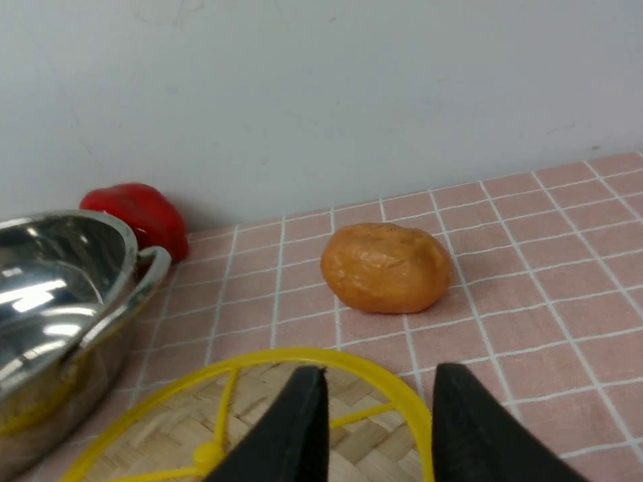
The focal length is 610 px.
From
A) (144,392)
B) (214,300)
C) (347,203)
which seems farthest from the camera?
(347,203)

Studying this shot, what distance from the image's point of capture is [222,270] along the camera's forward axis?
1.817 ft

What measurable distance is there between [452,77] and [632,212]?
0.191m

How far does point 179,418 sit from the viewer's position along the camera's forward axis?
357 millimetres

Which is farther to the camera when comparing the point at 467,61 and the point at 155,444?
the point at 467,61

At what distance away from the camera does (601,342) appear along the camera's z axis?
1.168 feet

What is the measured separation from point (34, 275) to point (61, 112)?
15.1cm

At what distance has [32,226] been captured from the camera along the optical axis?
534 millimetres

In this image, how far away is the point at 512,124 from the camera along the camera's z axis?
55.8cm

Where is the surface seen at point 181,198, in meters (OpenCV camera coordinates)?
(-0.140, -0.042, 0.618)

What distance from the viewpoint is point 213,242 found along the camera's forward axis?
60.5 cm

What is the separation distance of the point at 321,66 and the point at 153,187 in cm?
20.2

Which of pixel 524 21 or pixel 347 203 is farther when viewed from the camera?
pixel 347 203

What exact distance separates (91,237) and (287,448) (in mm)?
470

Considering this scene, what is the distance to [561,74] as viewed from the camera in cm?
53.1

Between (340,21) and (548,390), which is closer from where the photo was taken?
(548,390)

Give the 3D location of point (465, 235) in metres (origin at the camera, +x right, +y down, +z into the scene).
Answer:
(0.121, -0.005, 0.502)

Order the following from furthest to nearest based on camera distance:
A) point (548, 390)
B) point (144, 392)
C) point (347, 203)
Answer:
1. point (347, 203)
2. point (144, 392)
3. point (548, 390)

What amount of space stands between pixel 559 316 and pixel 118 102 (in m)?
0.421

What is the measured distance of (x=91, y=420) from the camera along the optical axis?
0.421 metres

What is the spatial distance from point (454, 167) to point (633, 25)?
0.192 metres

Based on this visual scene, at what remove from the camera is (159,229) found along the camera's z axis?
55.8cm

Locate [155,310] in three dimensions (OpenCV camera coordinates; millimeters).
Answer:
(-140, 59, 522)
